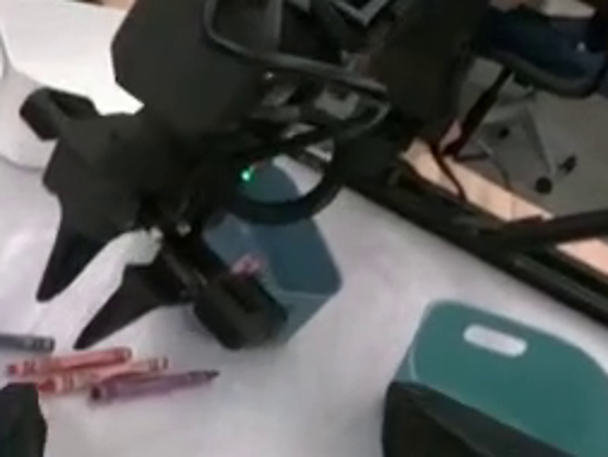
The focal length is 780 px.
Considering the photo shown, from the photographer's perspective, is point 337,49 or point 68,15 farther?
point 68,15

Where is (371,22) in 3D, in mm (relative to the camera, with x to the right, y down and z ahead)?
(27, -89, 361)

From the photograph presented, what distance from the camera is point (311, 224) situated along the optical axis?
0.586 m

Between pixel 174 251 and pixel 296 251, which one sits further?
pixel 296 251

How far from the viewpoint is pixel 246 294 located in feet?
1.236

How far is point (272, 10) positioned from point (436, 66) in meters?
0.420

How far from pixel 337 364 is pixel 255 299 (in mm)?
221

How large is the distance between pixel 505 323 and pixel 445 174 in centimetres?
33.3

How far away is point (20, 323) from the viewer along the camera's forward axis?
18.09 inches

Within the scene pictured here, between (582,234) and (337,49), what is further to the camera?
(582,234)

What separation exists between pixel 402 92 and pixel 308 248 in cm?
21.5

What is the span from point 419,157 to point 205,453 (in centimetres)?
52.1

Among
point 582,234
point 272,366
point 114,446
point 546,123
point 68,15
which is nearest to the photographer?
point 114,446

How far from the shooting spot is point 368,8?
356 mm

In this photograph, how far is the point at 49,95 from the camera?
0.419m

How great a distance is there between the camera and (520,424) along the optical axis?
2.004 feet

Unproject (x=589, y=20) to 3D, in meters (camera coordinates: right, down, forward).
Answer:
(0.763, -0.566, 2.390)

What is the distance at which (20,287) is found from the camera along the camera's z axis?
1.585ft

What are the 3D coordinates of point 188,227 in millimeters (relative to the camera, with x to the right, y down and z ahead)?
(-58, -1, 387)

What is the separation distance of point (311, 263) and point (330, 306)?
7.5cm

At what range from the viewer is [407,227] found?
2.649 ft

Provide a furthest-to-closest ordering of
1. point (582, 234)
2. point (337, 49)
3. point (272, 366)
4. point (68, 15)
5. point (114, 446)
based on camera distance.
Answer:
point (582, 234) > point (68, 15) > point (272, 366) > point (114, 446) > point (337, 49)

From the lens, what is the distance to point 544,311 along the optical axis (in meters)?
0.803
